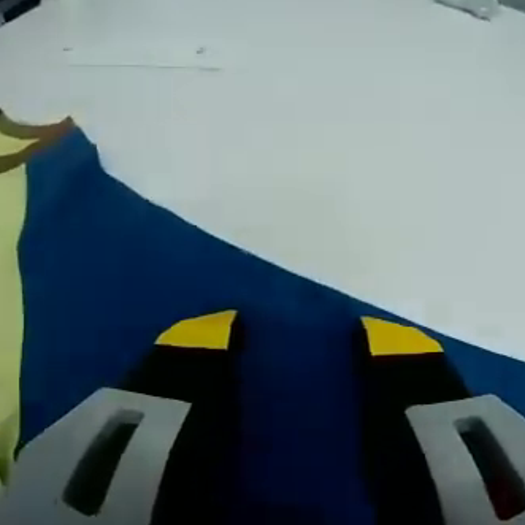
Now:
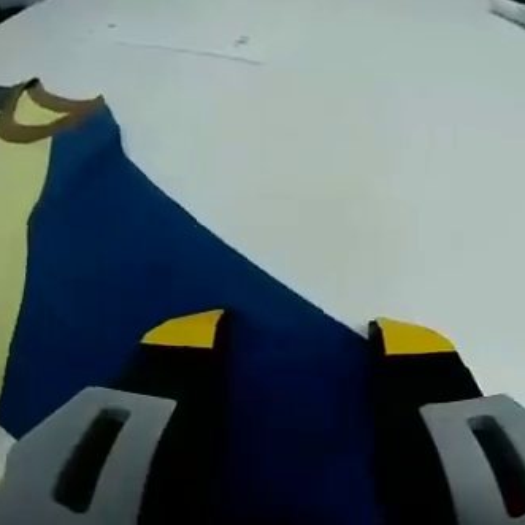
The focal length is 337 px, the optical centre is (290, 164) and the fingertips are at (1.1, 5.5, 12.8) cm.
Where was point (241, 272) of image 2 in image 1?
[247, 270]
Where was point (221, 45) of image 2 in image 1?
[180, 57]
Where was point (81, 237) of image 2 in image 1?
[75, 258]
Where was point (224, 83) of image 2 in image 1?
[191, 92]
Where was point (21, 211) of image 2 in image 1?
[6, 242]
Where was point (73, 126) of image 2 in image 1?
[45, 150]
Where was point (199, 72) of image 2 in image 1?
[164, 85]
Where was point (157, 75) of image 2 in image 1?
[123, 92]
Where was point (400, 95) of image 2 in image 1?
[362, 87]
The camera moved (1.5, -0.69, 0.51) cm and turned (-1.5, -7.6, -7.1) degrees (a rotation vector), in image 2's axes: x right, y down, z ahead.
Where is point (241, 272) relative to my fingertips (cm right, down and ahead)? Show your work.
Same point in image 1: (247, 270)
Lens distortion: small
Without the rotation = (247, 270) rotated by (1.5, 7.6, 7.1) degrees = (280, 256)
Disparity in x = 280 - 241 = 39 px
Pixels from centre = 280 - 290 = -10 px
Depth = (focal length * move right - pixels from centre * move ahead) / disparity = (337 * 1.5 - (-10) * 0.51) / 39 = (505.5 - (-5.1)) / 39 = 510.6 / 39 = 13.1 cm
Right of the camera: about -2.0 cm
Down from the camera: about 4.4 cm
Offset = (right, down, depth) - fingertips = (-2.0, 4.4, 13.1) - (1.1, 5.5, 12.8) = (-3.1, -1.1, 0.3) cm
Between the fingers? maybe
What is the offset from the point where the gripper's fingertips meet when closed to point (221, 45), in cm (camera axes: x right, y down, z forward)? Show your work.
Same point in image 1: (180, 57)
Lens distortion: too large to triangulate
Estimated depth: about 30.8 cm
Right of the camera: about -6.8 cm
Down from the camera: about -11.6 cm
Offset = (right, down, depth) - fingertips = (-6.8, -11.6, 30.8) - (1.1, 5.5, 12.8) = (-7.9, -17.1, 18.0) cm
Between the fingers? no
